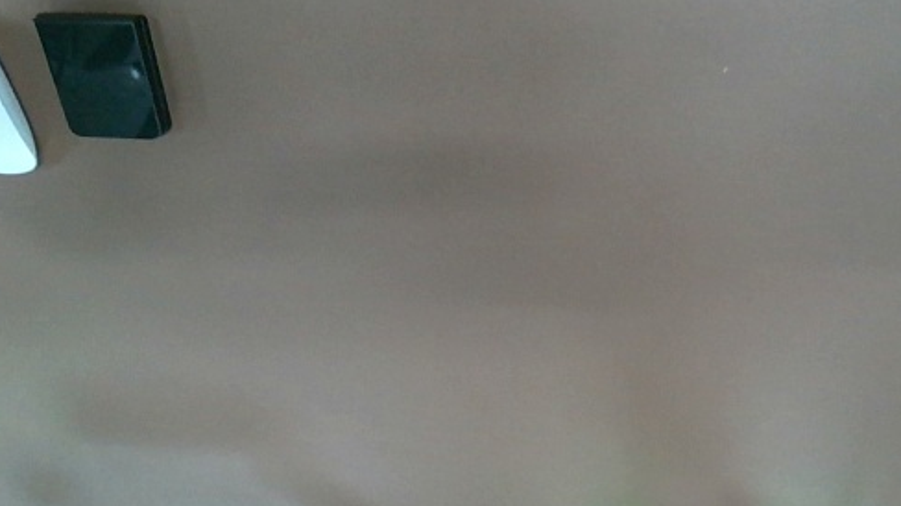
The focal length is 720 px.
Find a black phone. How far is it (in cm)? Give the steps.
Position in the image: (102, 60)
Opposite edges: (88, 13), (119, 137)
Apparent span = √((119 − 88)² + (137 − 13)²) = 128 px
Real span ≈ 8.3 cm
Distance = focal length × real span / apparent span = 720 × 8.3 / 128 = 46.7 cm
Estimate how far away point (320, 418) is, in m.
0.65
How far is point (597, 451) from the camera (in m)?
0.62
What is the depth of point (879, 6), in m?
0.42
